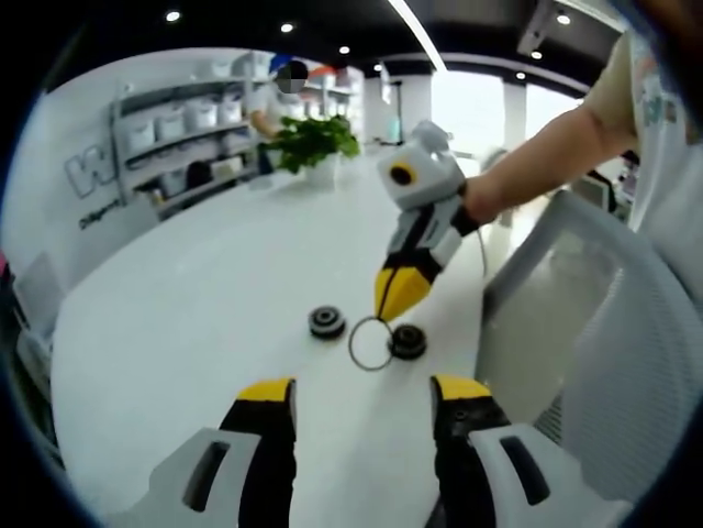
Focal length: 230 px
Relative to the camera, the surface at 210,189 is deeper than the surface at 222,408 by 185.1 centimeters.
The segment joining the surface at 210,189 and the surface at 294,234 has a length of 224.8 centimeters.
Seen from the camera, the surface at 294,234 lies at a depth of 49.9 centimeters.
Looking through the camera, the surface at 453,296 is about 30.7 centimeters away.
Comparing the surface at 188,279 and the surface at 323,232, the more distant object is the surface at 323,232.
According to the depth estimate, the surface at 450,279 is 33.7 centimeters from the camera.
